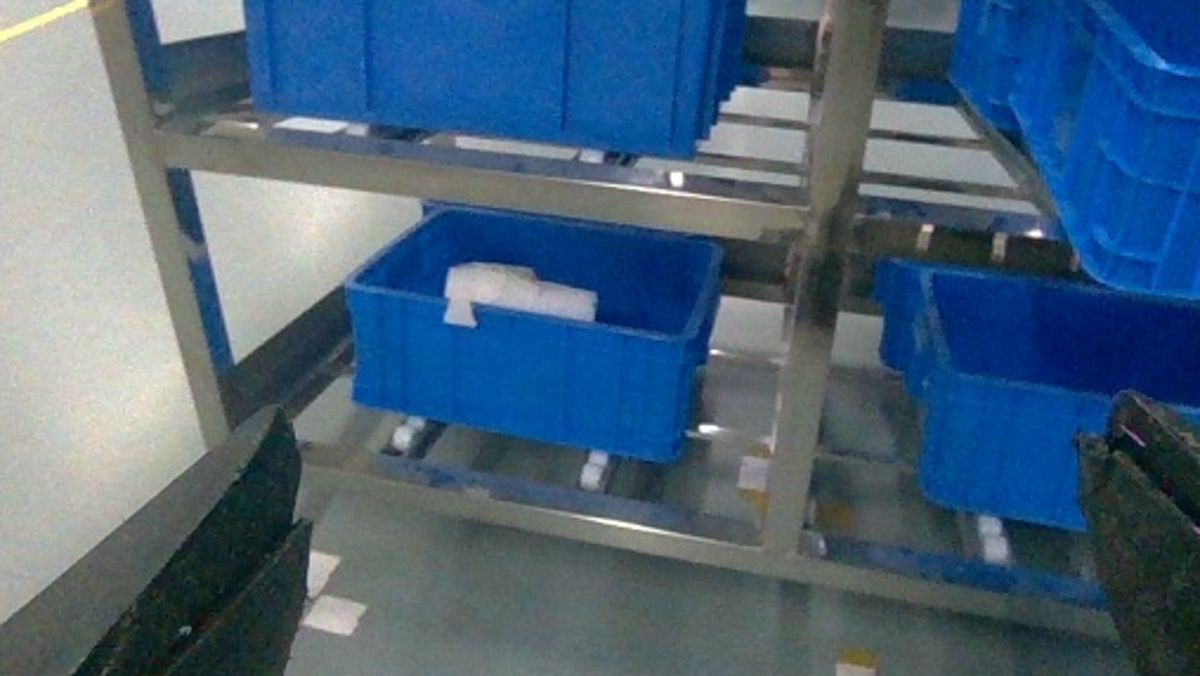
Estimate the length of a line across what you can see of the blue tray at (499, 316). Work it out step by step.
Physical size: about 43.1 cm
Edge pixels: (348, 288), (706, 355)
Size in the image = sqrt((706 - 348)^2 + (355 - 288)^2) = 364 px
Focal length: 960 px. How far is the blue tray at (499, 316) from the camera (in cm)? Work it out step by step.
Depth = focal length * physical size / size in the image = 960 * 43.1 / 364 = 113.7 cm
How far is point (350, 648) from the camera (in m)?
1.210
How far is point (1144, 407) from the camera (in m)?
0.094
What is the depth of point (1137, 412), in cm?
9.5
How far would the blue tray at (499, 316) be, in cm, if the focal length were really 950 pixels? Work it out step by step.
Depth = focal length * physical size / size in the image = 950 * 43.1 / 364 = 112.5 cm
